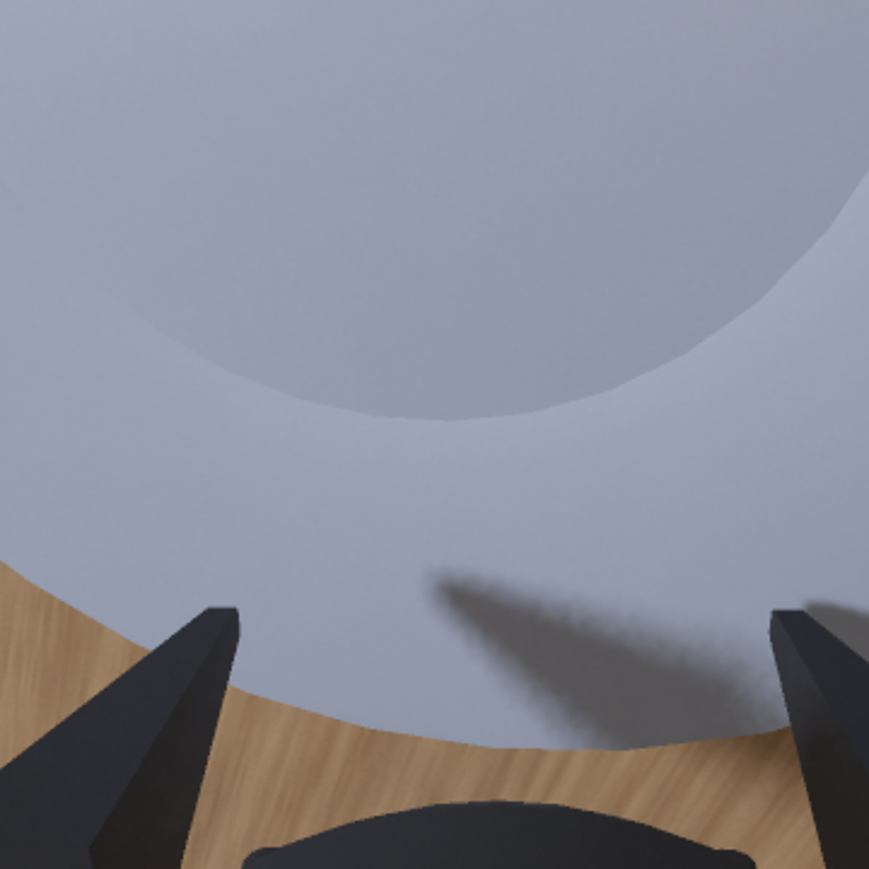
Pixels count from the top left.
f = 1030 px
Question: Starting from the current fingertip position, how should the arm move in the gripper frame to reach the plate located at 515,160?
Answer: 0.001 m to the right, then 0.054 m up, then 0.021 m forward

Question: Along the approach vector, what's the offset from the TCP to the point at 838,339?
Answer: 0.008 m

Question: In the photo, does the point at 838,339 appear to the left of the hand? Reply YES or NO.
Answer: NO

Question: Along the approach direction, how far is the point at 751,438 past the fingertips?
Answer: 0.009 m

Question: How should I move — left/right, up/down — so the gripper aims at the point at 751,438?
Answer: 0.031 m to the right, then 0.021 m up

